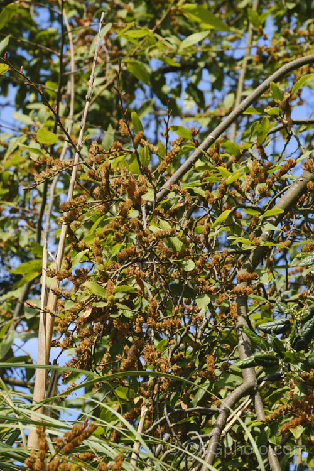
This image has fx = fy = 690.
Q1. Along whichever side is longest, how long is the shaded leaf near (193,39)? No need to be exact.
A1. Somewhere around 0.1m.

